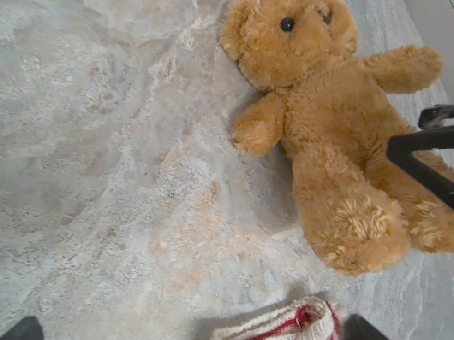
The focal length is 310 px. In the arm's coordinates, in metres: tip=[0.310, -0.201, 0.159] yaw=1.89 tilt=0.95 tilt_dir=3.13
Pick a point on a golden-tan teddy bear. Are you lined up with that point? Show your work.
Golden-tan teddy bear: at (324, 110)
Going straight down, the gripper lands at: (97, 315)
Gap right in the image ≈ 0.183 m
Gap up in the image ≈ 0.165 m
Image right, in the arm's axes = (cos(yaw), sin(yaw)) = (cos(1.89), sin(1.89)) = (-0.314, 0.949)
Image up, in the arm's axes = (-sin(yaw), cos(yaw)) = (-0.949, -0.314)
Move = gap right × image right + gap up × image up = 0.183 × (-0.314, 0.949) + 0.165 × (-0.949, -0.314) = (-0.214, 0.122) m
Target = tip + move = (0.310, -0.201) + (-0.214, 0.122) = (0.096, -0.079) m
Length of the move = √((-0.214)² + 0.122²) = 0.246 m
Lined up (within 0.02 m)? 0.246 ≥ 0.02, so no
